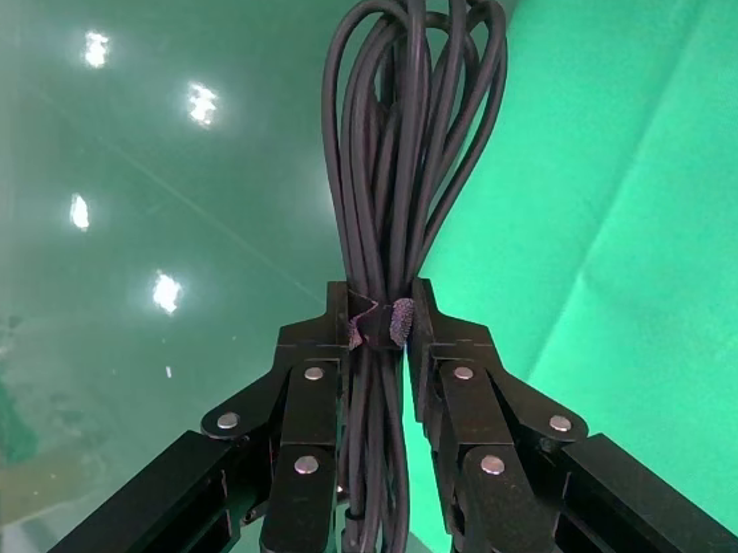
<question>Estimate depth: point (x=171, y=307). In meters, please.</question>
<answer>0.677 meters.</answer>
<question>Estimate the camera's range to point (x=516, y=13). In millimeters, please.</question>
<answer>383 millimeters, roughly.</answer>
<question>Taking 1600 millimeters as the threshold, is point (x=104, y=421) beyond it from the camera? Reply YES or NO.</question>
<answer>NO.</answer>
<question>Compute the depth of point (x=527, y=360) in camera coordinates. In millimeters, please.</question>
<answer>Approximately 417 millimeters.</answer>
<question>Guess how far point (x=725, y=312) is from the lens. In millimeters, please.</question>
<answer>It's roughly 341 millimeters from the lens.</answer>
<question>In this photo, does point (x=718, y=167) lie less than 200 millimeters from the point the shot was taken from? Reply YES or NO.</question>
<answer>NO.</answer>
